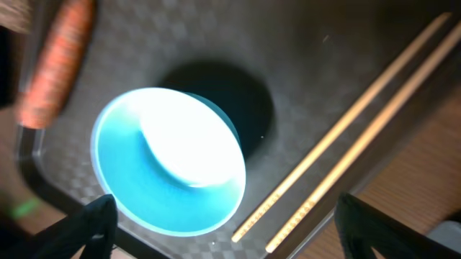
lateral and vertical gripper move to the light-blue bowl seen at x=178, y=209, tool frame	44 millimetres to the left, then 77 millimetres down
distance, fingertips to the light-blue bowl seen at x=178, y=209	122 millimetres
